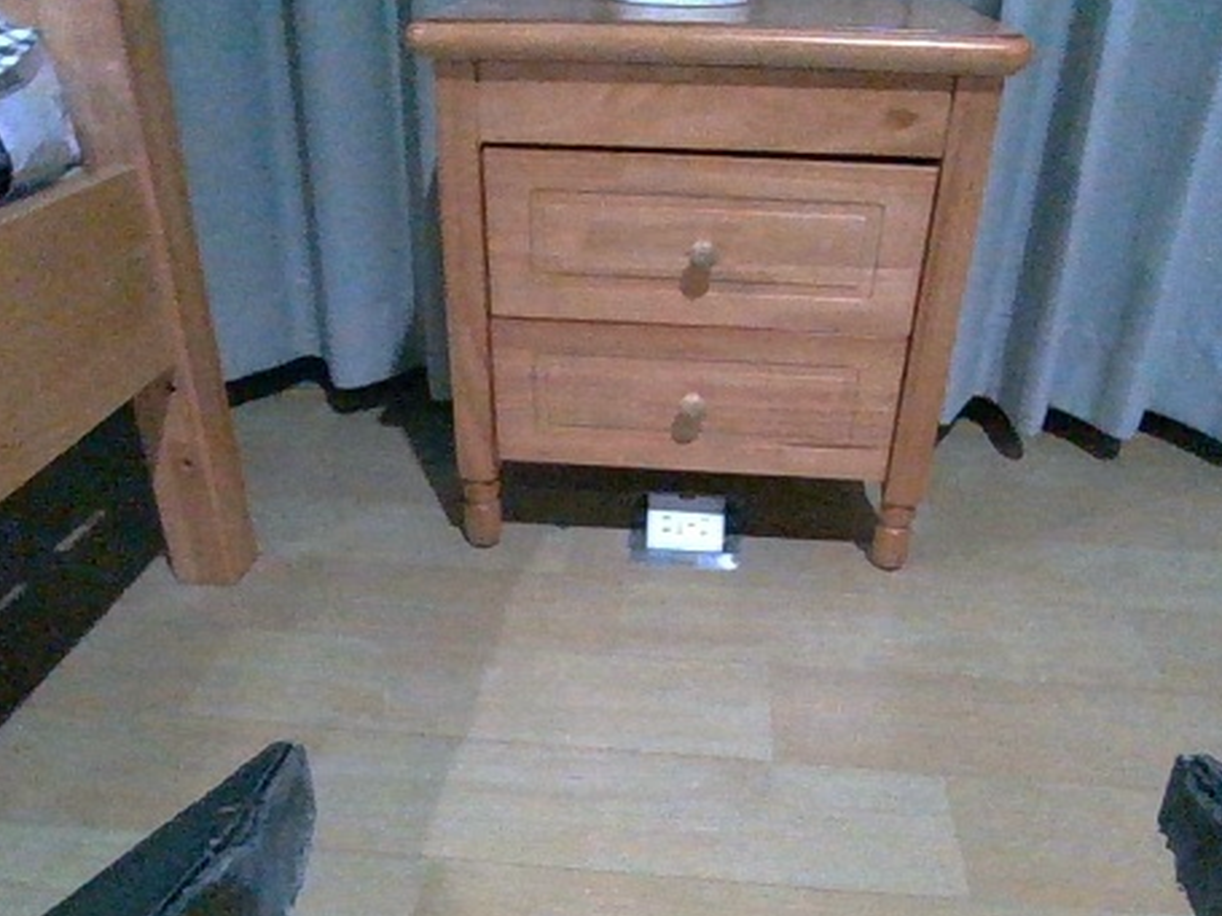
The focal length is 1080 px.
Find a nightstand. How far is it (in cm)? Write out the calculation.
Location: (713, 208)
Endpoints: (446, 261), (964, 287)
Size in the image = sqrt((964 - 446)^2 + (287 - 261)^2) = 519 px
Real size: about 43.9 cm
Depth = focal length * real size / size in the image = 1080 * 43.9 / 519 = 91.4 cm
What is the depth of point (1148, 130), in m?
1.074
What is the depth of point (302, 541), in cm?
112.7
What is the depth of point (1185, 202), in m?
1.079
